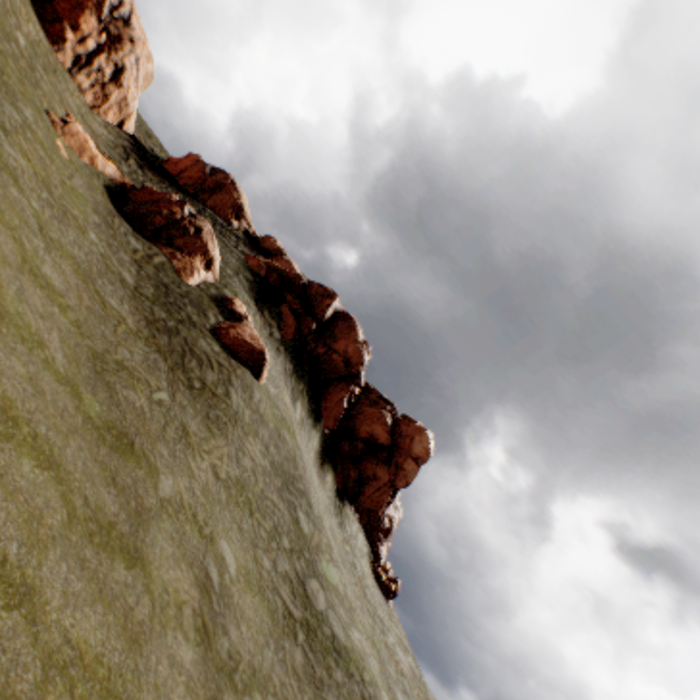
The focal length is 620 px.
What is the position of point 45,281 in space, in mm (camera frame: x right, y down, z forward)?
(-7924, -1781, 15080)

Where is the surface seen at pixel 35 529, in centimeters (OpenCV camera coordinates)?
(-512, 293, 912)

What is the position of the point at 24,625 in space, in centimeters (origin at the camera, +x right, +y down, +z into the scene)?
(-455, 386, 768)

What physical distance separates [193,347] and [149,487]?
917 cm

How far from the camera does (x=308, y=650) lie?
19122mm

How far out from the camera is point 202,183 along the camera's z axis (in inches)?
1633

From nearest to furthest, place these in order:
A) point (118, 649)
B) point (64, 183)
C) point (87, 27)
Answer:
1. point (118, 649)
2. point (64, 183)
3. point (87, 27)

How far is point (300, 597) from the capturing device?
2076 cm

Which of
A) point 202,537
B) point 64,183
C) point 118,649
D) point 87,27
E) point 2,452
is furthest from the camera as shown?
point 87,27

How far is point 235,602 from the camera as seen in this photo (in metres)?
16.3

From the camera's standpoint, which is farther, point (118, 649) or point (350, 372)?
point (350, 372)

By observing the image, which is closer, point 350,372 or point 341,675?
point 341,675

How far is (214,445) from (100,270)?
23.5 feet

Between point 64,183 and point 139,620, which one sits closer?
point 139,620

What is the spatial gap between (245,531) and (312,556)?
5162 mm

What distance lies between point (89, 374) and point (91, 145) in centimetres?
1664

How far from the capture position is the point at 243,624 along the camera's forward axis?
16.1m

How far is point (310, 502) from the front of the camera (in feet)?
85.8

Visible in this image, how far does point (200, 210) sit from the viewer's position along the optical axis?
38.7 m

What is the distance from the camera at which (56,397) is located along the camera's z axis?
40.3 ft

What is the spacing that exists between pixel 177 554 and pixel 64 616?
18.1 feet

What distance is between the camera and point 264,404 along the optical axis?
84.4 ft

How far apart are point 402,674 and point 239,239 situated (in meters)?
27.6
